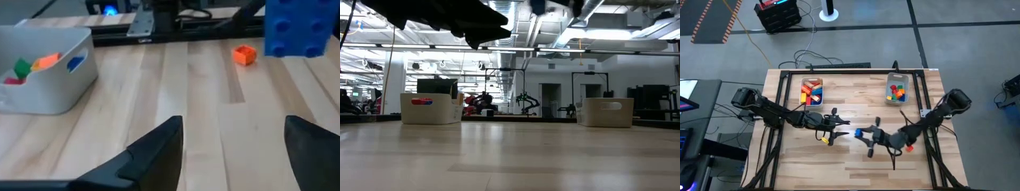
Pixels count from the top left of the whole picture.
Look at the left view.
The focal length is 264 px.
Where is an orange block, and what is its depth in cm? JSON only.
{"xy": [243, 55], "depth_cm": 46.9}
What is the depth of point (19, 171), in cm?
30.6
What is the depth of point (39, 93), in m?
0.35
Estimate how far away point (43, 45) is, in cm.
46.6
